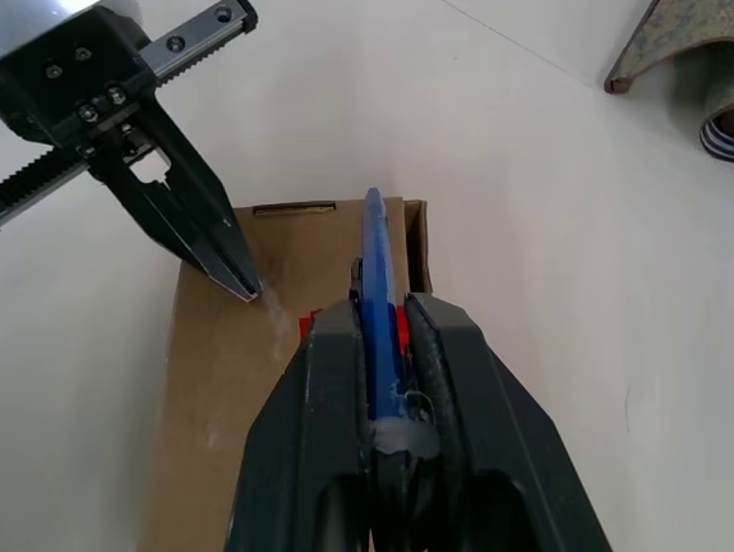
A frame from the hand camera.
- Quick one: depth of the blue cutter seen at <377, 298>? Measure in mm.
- About 85 millimeters
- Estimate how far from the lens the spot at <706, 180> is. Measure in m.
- About 0.255 meters
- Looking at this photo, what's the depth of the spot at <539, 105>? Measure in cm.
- About 28.5 centimeters
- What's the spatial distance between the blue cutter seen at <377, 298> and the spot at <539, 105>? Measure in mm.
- About 243 millimeters
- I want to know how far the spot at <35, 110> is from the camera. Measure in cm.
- About 14.3 centimeters
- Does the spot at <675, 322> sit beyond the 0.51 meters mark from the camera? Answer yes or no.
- No
